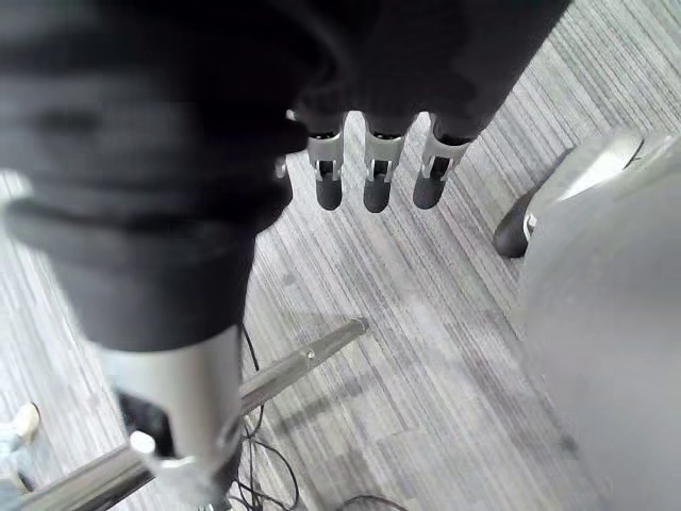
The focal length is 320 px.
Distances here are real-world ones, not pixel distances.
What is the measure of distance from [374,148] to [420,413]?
58.3 cm

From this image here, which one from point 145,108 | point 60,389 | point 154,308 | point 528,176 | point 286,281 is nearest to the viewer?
point 145,108

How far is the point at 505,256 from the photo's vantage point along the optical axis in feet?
1.733

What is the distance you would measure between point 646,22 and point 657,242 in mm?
525

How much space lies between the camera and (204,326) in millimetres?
76

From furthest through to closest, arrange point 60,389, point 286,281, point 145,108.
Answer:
1. point 60,389
2. point 286,281
3. point 145,108

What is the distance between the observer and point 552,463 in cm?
52.8

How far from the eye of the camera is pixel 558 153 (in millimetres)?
492

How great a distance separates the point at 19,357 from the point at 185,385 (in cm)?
188.0

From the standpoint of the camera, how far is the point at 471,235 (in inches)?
21.48

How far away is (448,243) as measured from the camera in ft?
1.837

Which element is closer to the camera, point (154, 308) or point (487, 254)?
point (154, 308)

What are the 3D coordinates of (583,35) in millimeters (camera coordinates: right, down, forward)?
(367, -340, 464)

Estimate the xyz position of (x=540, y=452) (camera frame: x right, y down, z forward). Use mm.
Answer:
(344, 307, 533)

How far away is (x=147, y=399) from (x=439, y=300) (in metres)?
0.544

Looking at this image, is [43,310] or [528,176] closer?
[528,176]

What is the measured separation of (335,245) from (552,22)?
0.572 meters

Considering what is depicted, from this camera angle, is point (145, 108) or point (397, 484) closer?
point (145, 108)

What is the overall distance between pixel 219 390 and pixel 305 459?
28.50 inches

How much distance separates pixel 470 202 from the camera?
1.779ft

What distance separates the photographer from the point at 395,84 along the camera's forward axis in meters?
0.075

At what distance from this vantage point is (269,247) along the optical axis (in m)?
0.694

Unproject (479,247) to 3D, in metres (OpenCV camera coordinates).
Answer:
(0.247, -0.034, 0.543)
